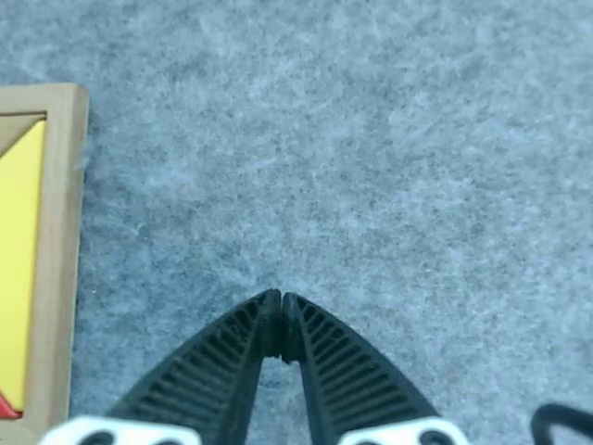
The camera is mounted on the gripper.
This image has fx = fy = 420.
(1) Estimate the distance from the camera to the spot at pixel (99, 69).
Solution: 6.1 in
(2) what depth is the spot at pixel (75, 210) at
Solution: 5.7 in
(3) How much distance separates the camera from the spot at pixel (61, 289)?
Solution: 5.4 in
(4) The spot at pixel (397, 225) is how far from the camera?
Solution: 5.5 in
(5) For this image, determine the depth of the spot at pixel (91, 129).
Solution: 6.0 in
